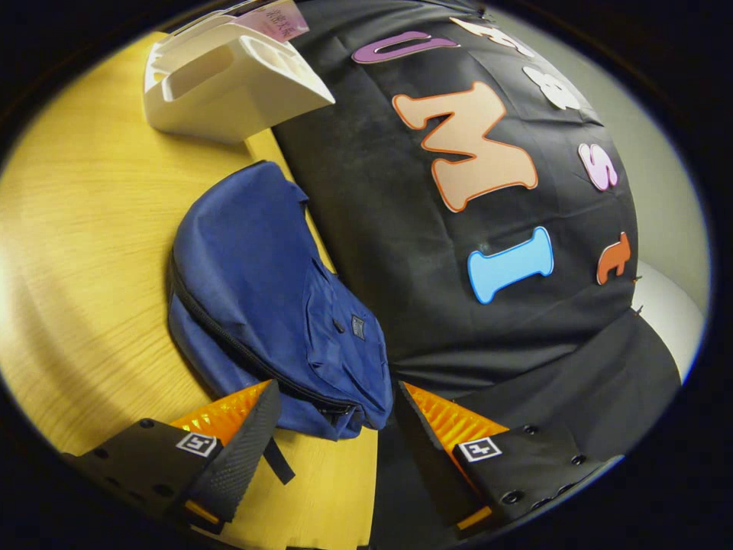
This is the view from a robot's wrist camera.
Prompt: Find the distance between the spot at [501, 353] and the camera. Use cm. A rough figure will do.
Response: 73 centimetres or so.

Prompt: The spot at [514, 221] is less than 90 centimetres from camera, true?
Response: Yes

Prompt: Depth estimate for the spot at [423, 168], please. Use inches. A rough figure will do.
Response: It's about 22 inches away.

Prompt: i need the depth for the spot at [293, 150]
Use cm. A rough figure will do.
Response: The spot at [293, 150] sits about 60 centimetres away.

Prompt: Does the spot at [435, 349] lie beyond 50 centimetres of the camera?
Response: Yes

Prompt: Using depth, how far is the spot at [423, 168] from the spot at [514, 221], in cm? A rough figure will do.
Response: They're about 30 centimetres apart.

